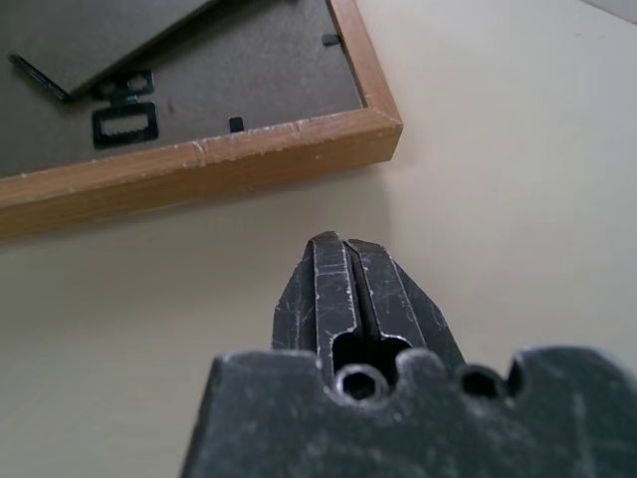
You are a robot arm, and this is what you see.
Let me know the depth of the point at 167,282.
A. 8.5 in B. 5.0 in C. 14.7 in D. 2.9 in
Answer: B
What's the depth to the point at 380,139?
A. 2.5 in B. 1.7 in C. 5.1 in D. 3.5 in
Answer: C
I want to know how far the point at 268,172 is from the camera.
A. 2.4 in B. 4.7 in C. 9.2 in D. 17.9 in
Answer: B
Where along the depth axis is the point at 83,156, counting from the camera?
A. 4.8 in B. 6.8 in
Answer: A
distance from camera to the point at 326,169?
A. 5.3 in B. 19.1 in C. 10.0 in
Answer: A
